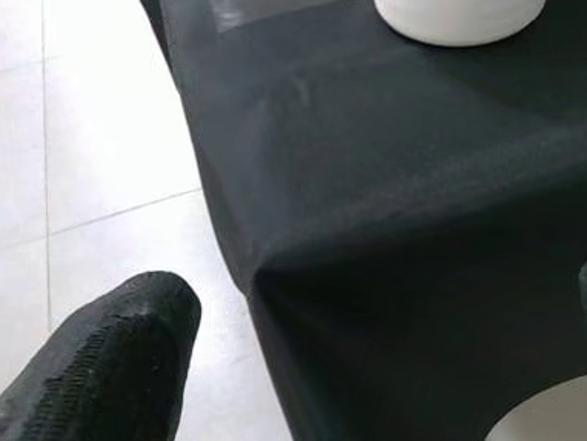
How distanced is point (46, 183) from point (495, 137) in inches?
46.96

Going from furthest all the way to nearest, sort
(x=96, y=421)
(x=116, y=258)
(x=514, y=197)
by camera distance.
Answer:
(x=116, y=258) → (x=514, y=197) → (x=96, y=421)

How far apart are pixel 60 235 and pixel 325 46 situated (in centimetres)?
103.7

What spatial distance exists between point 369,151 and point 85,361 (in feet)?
0.431

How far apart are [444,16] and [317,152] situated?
64 millimetres

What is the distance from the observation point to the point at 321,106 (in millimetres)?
206

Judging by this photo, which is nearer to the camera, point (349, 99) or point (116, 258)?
point (349, 99)

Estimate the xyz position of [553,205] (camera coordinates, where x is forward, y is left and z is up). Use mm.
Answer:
(180, -78, 5)

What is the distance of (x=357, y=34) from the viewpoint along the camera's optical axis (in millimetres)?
225

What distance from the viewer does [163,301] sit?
3.61 inches

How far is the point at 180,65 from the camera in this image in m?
0.234

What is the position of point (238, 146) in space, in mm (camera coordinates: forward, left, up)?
(202, 17, 23)

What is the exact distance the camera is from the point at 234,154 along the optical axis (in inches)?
7.88

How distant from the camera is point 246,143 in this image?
0.202 m

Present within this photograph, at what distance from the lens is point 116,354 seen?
78 mm

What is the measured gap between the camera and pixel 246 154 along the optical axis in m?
0.199

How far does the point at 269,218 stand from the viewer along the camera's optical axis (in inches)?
7.20

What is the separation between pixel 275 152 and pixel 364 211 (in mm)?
37

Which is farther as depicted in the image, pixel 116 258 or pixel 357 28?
pixel 116 258

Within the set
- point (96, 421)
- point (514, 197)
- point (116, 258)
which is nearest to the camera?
point (96, 421)

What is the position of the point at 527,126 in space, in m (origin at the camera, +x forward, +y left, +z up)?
(0.187, -0.073, 0.029)

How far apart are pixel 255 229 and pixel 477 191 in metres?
0.065

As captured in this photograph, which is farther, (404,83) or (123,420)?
(404,83)
